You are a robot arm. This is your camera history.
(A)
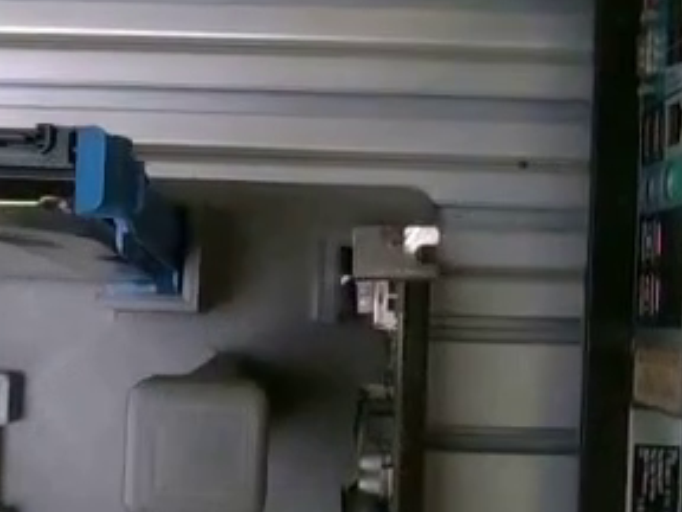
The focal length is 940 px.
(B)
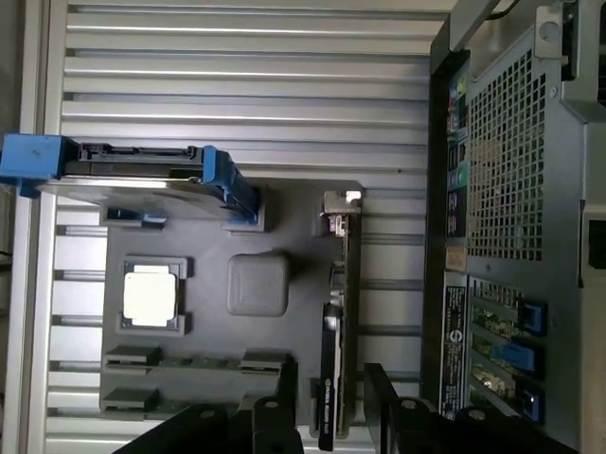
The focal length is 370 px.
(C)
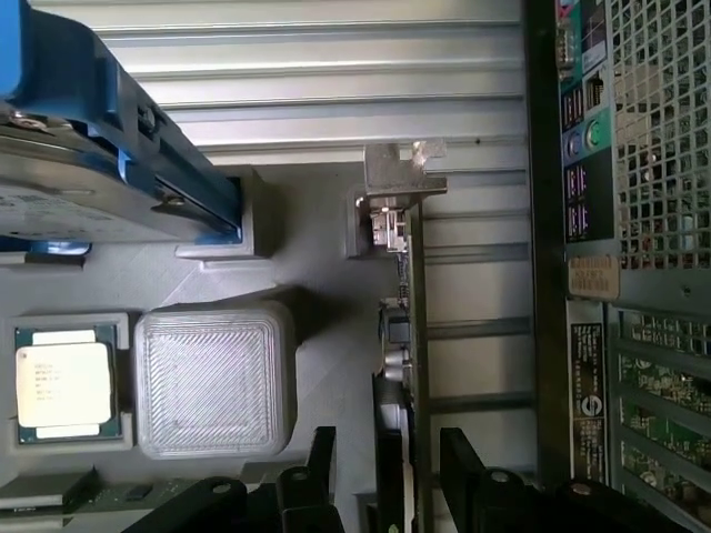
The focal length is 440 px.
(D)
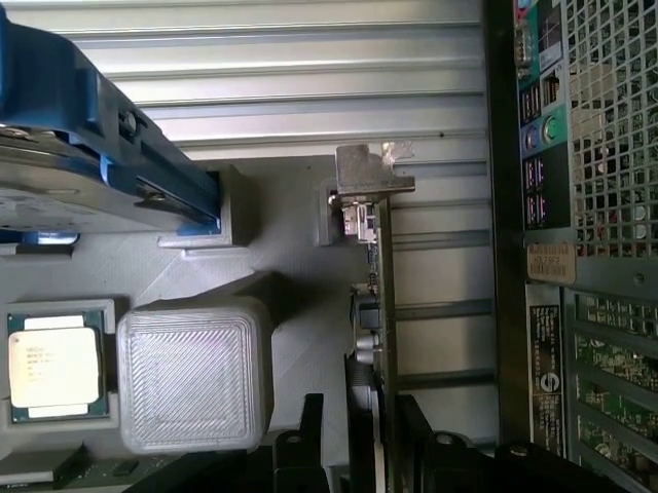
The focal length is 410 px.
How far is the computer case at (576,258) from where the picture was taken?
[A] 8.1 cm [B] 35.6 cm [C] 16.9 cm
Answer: C
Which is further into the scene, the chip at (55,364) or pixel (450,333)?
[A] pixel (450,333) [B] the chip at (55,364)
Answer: A
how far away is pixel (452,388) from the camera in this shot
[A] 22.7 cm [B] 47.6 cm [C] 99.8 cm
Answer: A
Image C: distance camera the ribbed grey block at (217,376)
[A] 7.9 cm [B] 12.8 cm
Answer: A
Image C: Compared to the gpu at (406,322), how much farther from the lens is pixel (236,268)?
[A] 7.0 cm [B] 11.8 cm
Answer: A
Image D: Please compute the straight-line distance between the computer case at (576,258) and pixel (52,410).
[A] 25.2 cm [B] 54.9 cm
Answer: A
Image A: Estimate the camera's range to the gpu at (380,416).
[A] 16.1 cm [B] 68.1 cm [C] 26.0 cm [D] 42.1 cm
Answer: C
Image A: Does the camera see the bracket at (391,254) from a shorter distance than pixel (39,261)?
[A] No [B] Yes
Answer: B
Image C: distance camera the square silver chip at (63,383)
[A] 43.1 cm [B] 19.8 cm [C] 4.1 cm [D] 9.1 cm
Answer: B
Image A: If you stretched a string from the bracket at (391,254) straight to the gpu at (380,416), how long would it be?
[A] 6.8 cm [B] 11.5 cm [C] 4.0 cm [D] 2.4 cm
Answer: A
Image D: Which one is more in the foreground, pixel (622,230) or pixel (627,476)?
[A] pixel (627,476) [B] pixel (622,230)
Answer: B
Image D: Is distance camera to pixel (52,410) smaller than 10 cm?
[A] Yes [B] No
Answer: B
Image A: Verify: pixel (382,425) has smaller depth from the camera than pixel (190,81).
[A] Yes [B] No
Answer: A
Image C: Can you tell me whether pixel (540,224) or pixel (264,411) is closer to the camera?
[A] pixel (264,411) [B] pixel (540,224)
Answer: A
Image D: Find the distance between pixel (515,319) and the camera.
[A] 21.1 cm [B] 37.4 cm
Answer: A
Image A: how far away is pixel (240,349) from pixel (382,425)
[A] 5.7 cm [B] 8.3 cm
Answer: B
